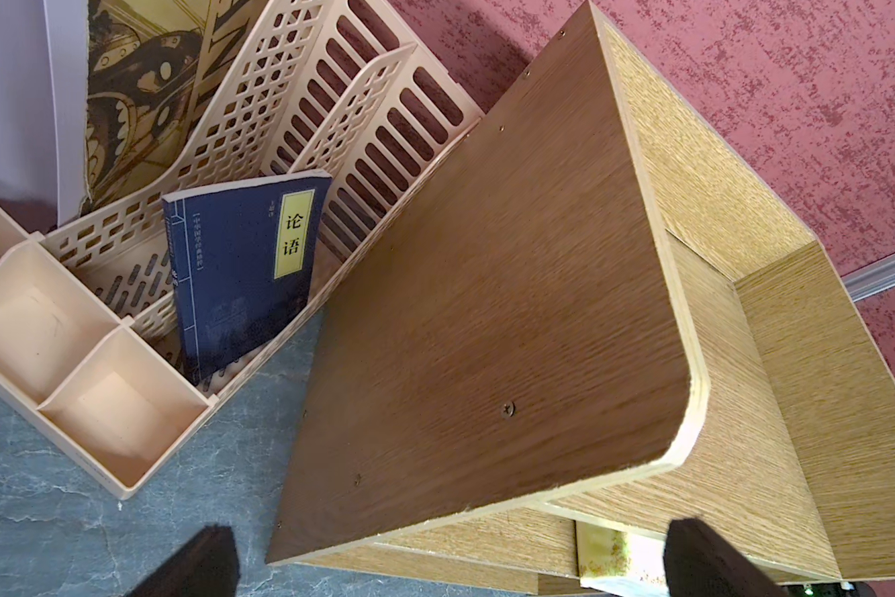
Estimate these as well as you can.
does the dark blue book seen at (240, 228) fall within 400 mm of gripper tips yes
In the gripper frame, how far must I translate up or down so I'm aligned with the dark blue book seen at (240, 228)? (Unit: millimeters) Move 36 mm down.
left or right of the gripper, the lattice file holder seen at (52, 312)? Left, no doubt.
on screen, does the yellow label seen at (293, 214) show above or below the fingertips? In the shot, the yellow label seen at (293, 214) is above the fingertips.
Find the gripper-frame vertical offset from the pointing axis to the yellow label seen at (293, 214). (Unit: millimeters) Shift 38 mm down.
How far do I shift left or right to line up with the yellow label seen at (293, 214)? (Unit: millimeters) Best guess: 139 mm to the left.
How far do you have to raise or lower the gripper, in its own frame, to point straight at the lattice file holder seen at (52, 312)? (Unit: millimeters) Move the gripper 87 mm down.
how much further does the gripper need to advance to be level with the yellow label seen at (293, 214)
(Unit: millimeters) That'd be 319 mm.
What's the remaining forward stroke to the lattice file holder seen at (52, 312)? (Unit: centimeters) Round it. 24 cm from the fingertips.
